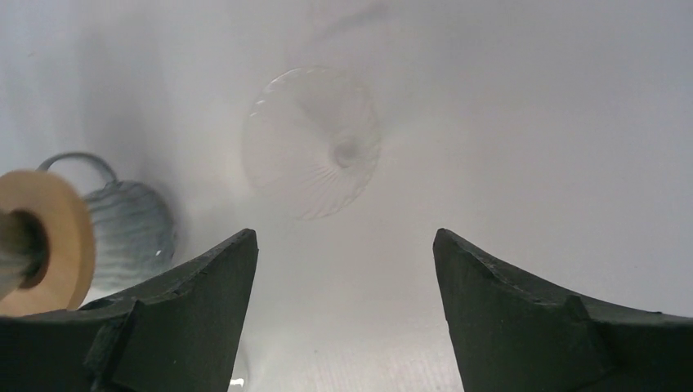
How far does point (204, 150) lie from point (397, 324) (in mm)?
238

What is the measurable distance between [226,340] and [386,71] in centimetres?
23.7

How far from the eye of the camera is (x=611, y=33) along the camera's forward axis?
0.236 m

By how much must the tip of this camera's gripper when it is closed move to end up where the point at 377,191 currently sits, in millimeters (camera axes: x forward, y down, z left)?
(138, -21, -24)

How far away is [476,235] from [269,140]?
7.58 inches

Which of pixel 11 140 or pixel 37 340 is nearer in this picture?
pixel 37 340

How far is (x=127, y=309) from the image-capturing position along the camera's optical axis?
0.067 m

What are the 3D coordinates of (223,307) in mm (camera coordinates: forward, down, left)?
(106, 34, 38)

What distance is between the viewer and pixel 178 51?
347mm

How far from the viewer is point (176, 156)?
1.144 feet

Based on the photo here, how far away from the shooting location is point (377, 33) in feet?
0.938

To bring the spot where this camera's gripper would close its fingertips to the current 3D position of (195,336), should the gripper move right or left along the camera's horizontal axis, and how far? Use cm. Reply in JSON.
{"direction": "left", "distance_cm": 3.6}

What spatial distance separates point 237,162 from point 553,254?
0.271 meters

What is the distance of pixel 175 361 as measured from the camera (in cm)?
7.7

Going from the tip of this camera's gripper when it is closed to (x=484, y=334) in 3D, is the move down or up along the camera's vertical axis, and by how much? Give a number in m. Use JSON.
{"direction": "down", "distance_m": 0.021}

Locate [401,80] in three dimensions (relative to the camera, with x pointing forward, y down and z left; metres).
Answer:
(0.280, -0.092, -0.042)

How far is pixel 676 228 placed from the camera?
227 millimetres

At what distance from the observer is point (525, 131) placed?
0.830 feet

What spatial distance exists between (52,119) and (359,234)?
38.8 cm

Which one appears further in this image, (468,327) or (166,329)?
(468,327)

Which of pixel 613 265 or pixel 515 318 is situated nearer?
pixel 515 318

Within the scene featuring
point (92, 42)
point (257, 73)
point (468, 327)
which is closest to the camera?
point (468, 327)

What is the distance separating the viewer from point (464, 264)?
0.361 ft

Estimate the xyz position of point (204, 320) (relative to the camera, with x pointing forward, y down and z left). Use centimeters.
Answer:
(9.2, 3.3, 3.8)

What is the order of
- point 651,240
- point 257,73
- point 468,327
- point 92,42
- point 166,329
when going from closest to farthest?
1. point 166,329
2. point 468,327
3. point 651,240
4. point 257,73
5. point 92,42

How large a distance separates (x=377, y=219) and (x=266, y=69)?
0.167m

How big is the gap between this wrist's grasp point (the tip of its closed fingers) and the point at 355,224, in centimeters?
14.4
